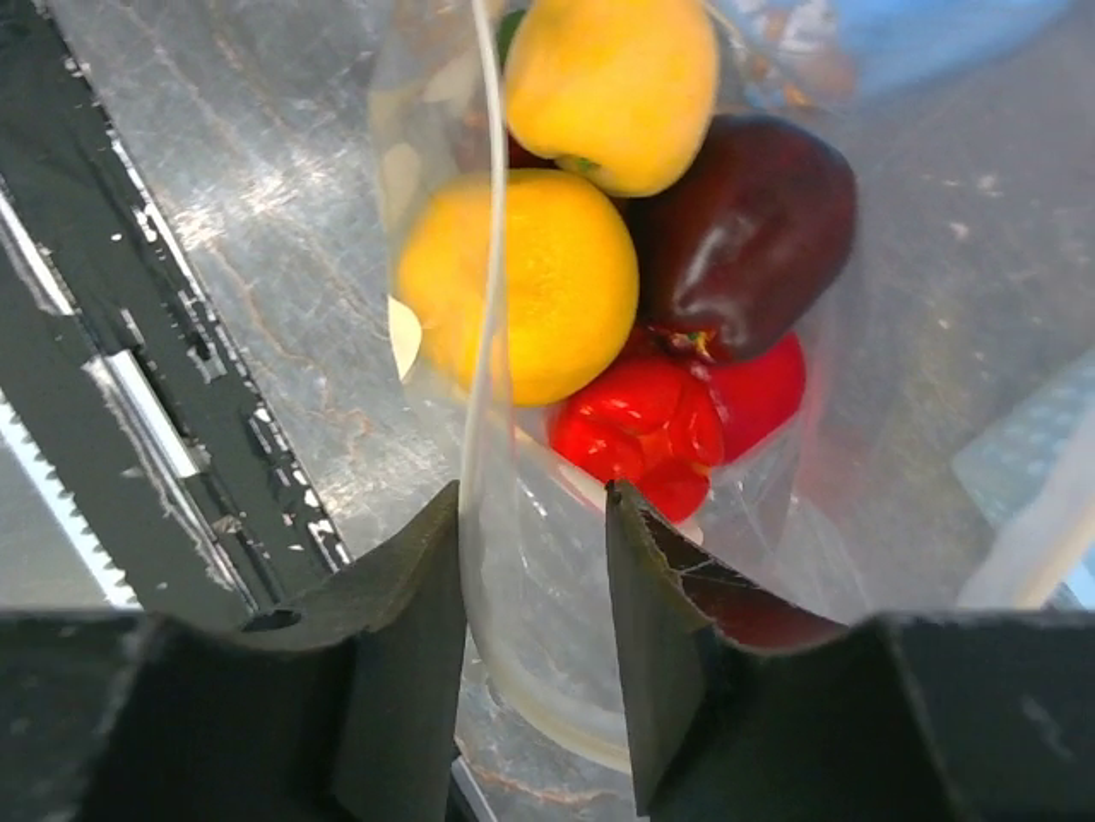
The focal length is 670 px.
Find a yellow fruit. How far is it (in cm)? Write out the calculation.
Position in the image: (609, 77)
Opposite edges: (505, 98), (716, 98)
Apparent size = 716 − 505 = 211 px
Real size ≈ 6.0 cm
Distance = focal length × real size / apparent size = 670 × 6.0 / 211 = 19.1 cm
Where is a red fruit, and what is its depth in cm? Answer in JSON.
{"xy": [743, 244], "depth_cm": 20.6}
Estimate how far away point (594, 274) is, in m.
0.19
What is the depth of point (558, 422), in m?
0.23
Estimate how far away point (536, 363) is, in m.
0.19
